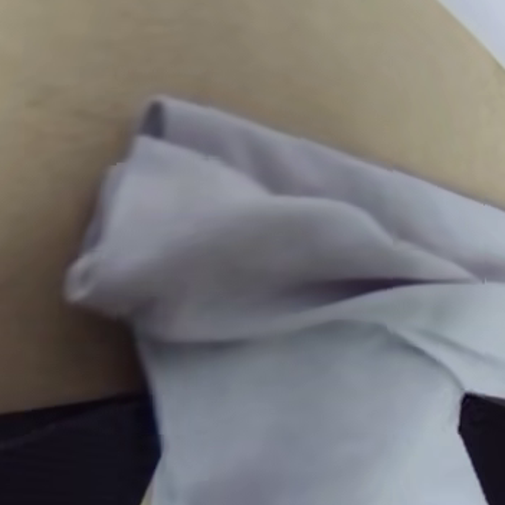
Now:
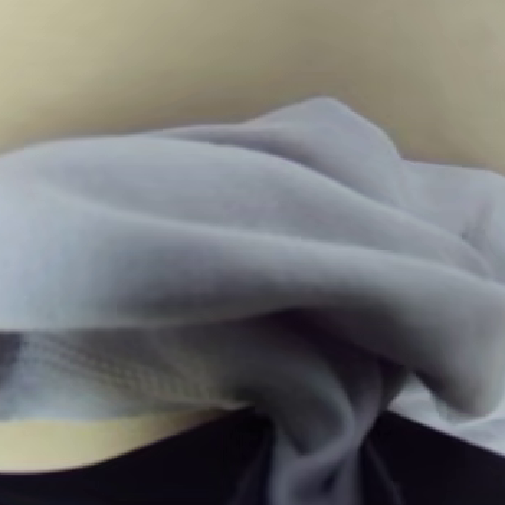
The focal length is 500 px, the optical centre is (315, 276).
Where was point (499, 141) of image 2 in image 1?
[130, 7]
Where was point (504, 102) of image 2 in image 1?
out of view
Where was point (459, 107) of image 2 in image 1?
out of view
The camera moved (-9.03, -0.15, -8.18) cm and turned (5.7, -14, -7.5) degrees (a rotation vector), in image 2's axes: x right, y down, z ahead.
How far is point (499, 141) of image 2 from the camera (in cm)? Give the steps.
In image 1: (130, 7)
Lens distortion: too large to triangulate
Depth: about 20.1 cm
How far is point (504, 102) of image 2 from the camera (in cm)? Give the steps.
In image 1: out of view, so can't triangulate
Depth: about 20.6 cm
